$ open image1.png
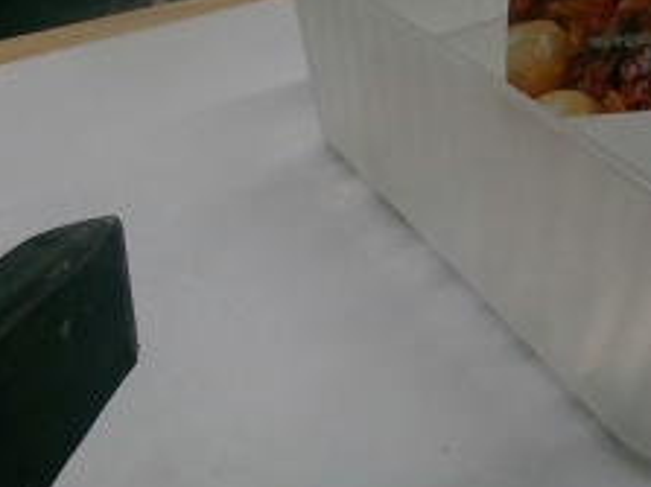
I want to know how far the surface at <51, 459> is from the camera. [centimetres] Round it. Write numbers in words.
Eight centimetres.

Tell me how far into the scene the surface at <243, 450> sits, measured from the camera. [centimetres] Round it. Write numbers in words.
Nineteen centimetres.

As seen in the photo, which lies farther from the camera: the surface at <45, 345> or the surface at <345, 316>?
The surface at <345, 316>.

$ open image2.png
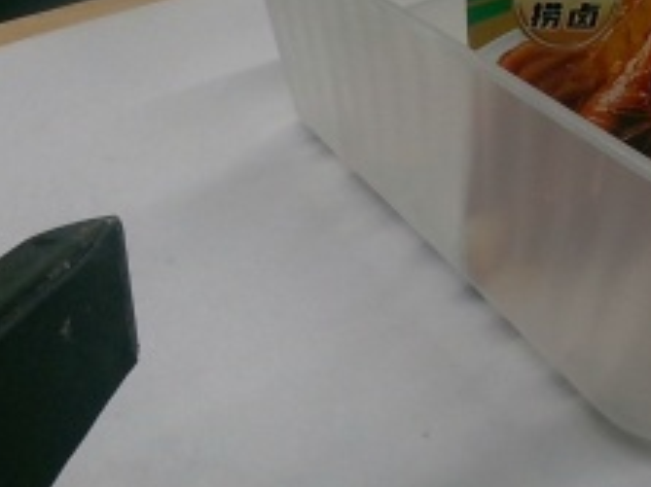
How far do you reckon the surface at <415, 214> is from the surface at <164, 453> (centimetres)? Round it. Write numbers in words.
Eleven centimetres.

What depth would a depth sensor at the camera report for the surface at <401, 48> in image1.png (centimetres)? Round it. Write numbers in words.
Nineteen centimetres.

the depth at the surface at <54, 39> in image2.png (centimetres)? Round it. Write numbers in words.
Thirty-eight centimetres.

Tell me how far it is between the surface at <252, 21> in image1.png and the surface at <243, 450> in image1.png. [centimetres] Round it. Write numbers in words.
Thirty centimetres.

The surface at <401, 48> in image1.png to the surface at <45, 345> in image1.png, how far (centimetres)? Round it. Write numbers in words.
Fifteen centimetres.

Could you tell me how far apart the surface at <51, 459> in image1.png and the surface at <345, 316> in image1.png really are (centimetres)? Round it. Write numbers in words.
Fifteen centimetres.

